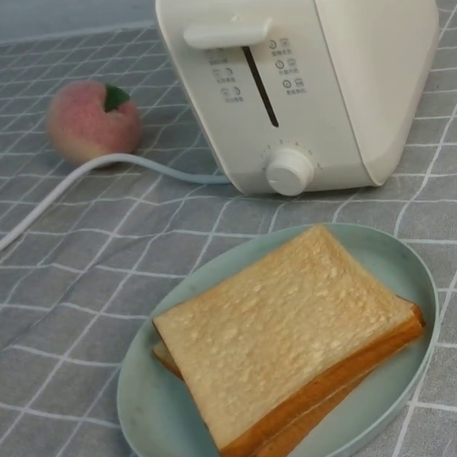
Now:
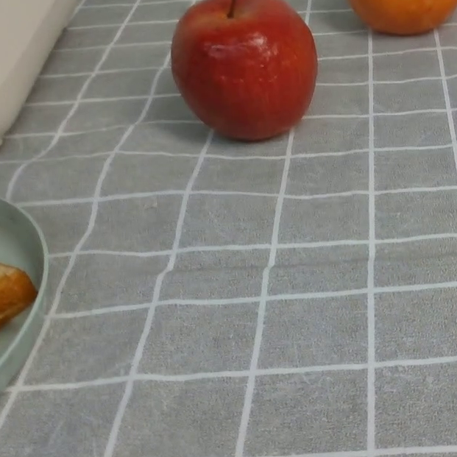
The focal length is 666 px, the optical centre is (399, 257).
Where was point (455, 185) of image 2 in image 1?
out of view
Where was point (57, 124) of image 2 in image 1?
[425, 165]
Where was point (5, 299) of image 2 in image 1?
[412, 333]
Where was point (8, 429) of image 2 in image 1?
[411, 438]
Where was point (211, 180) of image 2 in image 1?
out of view
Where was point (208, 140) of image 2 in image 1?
out of view
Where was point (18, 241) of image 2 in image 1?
[408, 275]
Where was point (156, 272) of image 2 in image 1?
out of view
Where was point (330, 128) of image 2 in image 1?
out of view
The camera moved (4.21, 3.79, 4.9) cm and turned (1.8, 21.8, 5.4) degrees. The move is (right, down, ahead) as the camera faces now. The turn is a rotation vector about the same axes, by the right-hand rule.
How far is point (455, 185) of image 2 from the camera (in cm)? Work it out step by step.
Match in image 1: out of view, so can't triangulate
Depth by eye ≈ 35.1 cm
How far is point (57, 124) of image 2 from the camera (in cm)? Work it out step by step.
Match in image 1: (425, 165)
Lens distortion: small
Corrected for the turn = (425, 165) rotated by (-1.8, -21.8, -5.4) degrees = (154, 192)
Disparity in x = 154 - 57 = 97 px
Pixels from centre = 154 - 399 = -245 px
Depth = (focal length * move right - pixels from centre * move ahead) / disparity = (666 * 4.21 - (-245) * 4.9) / 97 = (2803.86 - (-1200.5)) / 97 = 4004.36 / 97 = 41.3 cm
